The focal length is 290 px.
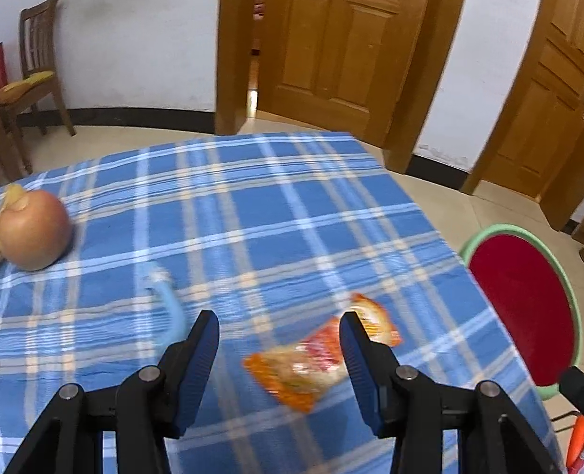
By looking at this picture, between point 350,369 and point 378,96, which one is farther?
point 378,96

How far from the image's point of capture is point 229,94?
122.9cm

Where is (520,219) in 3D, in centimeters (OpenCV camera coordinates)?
(138.8, -11.2, 135.6)

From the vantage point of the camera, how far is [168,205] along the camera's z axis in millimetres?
264

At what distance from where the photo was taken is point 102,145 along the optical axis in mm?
1272

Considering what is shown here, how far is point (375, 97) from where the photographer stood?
4.413 feet

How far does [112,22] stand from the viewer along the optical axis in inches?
36.70

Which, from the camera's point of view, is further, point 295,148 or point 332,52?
point 332,52

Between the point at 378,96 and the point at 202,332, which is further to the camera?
the point at 378,96

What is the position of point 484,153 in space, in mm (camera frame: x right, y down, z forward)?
(970, -425, 1190)

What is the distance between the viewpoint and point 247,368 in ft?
0.567

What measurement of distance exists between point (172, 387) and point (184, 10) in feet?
4.628

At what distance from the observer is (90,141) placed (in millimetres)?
1289

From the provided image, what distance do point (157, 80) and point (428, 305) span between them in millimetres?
1514

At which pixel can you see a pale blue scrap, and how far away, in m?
(169,299), 0.189 m

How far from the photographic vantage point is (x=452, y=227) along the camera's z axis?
3.890ft

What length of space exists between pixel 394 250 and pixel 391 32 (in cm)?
132.6

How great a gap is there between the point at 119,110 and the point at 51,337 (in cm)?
162.5
